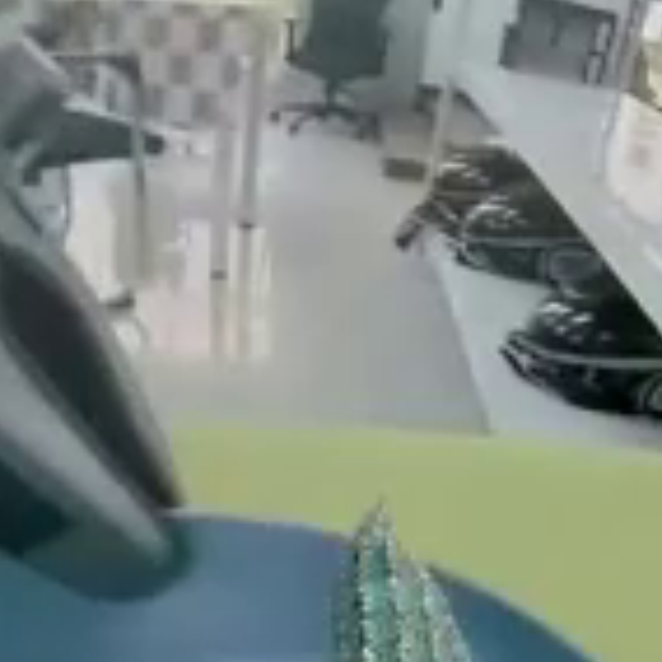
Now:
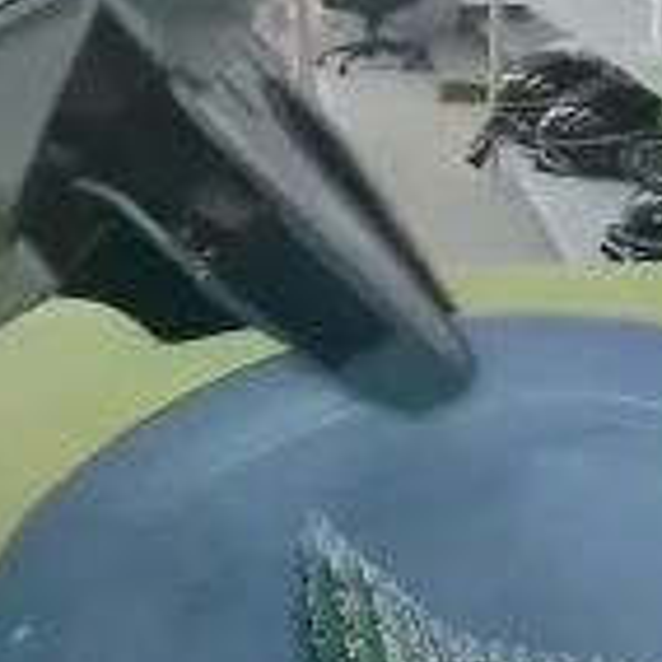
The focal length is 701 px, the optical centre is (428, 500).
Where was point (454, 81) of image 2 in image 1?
[398, 158]
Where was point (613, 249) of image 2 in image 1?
[510, 354]
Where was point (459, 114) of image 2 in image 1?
[396, 191]
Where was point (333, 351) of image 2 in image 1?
[13, 537]
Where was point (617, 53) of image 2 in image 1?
[544, 167]
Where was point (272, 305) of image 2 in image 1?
out of view
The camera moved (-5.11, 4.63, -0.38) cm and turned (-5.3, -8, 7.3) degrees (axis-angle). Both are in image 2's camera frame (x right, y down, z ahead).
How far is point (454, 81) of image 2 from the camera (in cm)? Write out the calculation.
In image 1: (398, 158)
Lens distortion: too large to triangulate
Estimated depth ≈ 315.7 cm
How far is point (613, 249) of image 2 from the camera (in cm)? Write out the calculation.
In image 1: (510, 354)
Lens distortion: too large to triangulate
Estimated depth ≈ 133.4 cm
